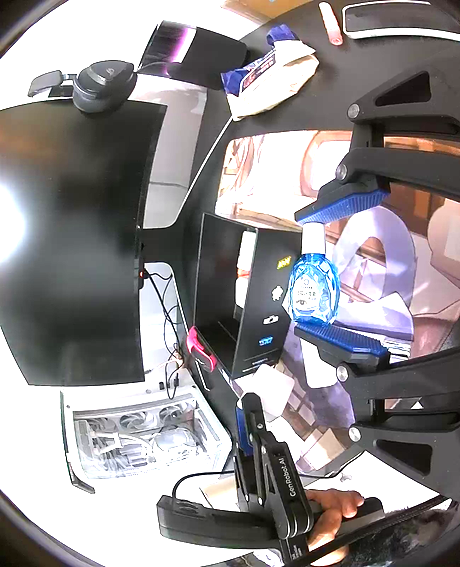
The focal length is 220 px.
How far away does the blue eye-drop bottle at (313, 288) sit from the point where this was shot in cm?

11

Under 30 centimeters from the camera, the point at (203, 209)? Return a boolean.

False

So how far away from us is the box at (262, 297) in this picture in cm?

21

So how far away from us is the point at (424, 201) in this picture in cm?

12

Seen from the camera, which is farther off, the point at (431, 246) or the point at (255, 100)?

point at (255, 100)

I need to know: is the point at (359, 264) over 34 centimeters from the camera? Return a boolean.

False

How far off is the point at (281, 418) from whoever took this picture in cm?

27

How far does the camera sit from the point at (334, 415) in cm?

19

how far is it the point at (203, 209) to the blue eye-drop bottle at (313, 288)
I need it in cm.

38

